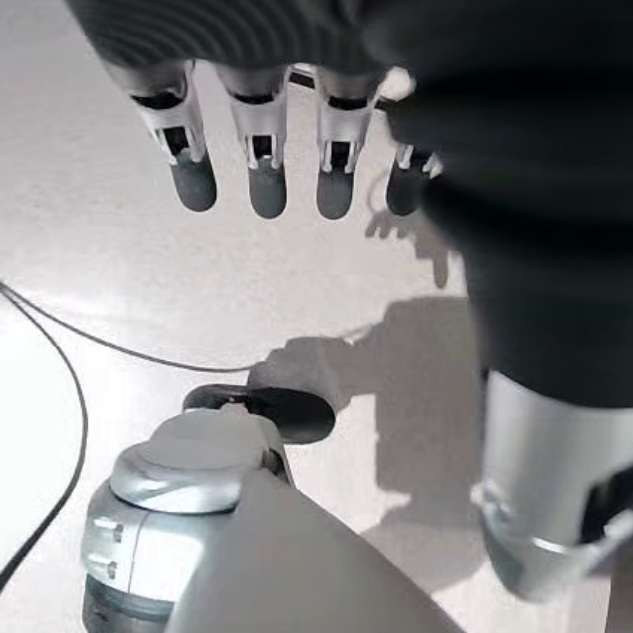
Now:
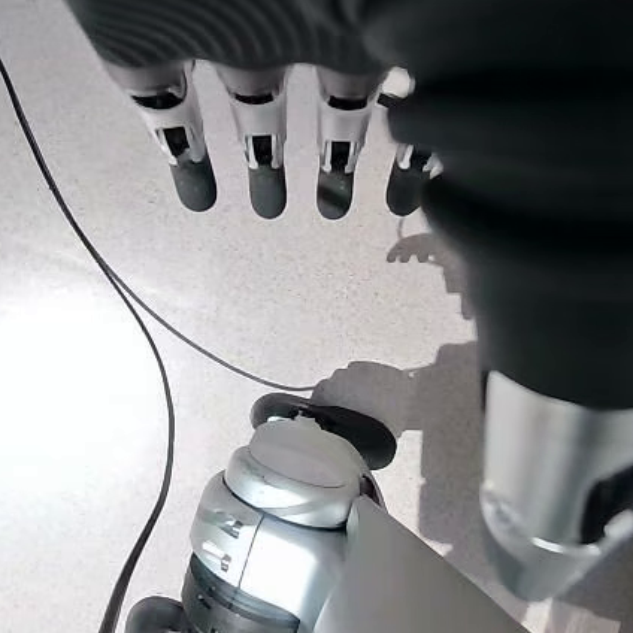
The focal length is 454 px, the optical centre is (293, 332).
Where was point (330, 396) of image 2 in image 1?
[265, 378]
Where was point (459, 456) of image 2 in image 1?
[398, 415]
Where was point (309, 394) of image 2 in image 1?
[245, 378]
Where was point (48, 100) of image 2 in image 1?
out of view
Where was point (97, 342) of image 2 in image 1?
[4, 364]
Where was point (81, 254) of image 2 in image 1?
out of view
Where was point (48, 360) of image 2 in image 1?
out of view
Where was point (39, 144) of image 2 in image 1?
out of view
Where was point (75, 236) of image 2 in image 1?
out of view
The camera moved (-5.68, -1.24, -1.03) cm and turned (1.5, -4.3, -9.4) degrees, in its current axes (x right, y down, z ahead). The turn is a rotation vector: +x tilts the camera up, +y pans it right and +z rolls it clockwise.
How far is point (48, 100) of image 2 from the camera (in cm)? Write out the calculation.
Match in image 1: out of view, so can't triangulate
Depth by eye ≈ 61.5 cm
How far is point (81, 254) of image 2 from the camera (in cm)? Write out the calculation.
Match in image 1: out of view, so can't triangulate
Depth by eye ≈ 59.6 cm
